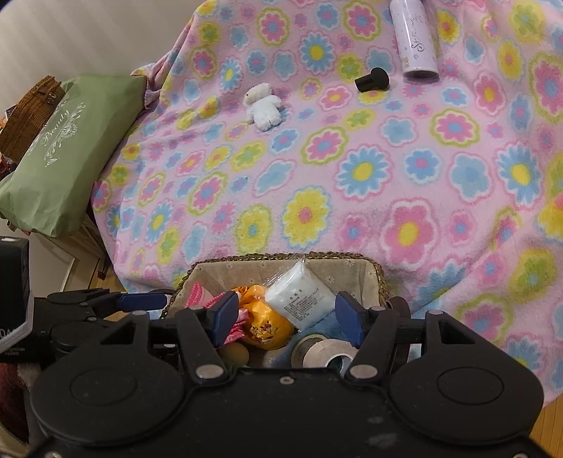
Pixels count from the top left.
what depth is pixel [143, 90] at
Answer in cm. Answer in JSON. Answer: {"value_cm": 54.3}
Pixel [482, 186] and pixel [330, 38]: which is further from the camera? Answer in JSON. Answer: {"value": "pixel [330, 38]"}
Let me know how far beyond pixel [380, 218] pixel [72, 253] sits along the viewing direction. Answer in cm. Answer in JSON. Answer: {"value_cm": 116.7}
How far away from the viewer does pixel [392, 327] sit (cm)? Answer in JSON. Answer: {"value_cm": 7.9}
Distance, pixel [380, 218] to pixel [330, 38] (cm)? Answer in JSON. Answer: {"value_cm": 35.3}
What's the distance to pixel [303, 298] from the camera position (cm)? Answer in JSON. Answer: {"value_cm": 24.8}
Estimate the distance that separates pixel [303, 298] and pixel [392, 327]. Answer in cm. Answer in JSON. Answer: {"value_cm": 17.3}
